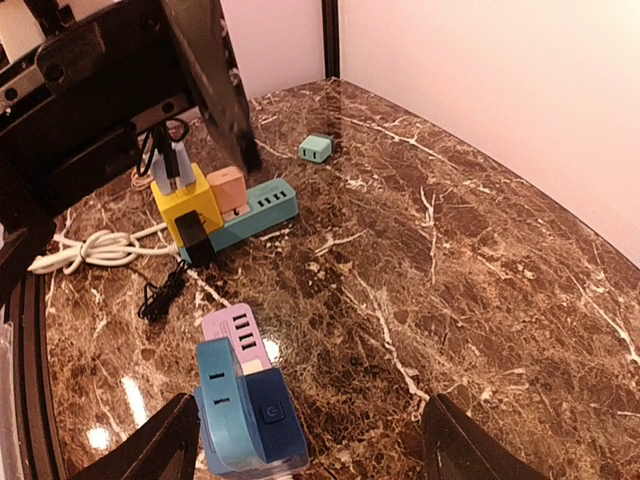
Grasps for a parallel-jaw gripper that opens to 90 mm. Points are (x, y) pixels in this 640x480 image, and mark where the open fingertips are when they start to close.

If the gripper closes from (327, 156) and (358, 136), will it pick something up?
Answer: No

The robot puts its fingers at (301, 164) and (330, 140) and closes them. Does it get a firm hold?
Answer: Yes

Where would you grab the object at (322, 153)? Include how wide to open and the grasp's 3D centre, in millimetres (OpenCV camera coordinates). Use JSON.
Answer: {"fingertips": [[295, 145], [344, 155]], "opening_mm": 87, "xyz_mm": [14, -144, 534]}

